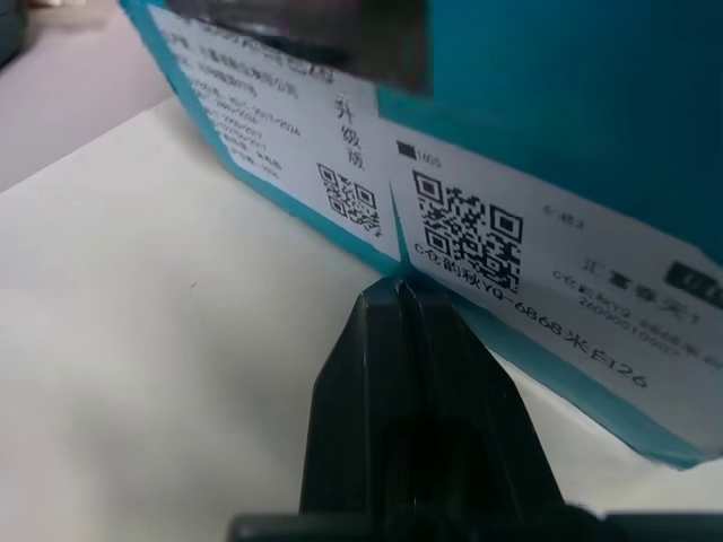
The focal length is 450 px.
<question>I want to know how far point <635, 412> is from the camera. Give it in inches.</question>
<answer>about 2.9 inches</answer>
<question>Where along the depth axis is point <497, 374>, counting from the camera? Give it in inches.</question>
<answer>about 2.6 inches</answer>
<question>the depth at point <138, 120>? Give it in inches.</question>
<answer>about 5.8 inches</answer>
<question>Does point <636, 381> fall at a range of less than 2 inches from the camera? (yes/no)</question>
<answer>no</answer>
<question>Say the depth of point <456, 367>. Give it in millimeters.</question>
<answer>about 66 millimeters</answer>
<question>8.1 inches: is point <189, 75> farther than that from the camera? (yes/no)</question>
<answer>no</answer>
